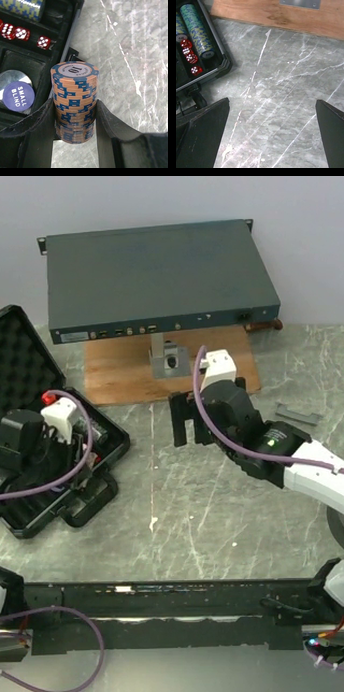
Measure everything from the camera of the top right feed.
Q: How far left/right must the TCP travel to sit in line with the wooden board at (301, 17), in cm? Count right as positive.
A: 6.4
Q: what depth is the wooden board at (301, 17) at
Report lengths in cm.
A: 37.1
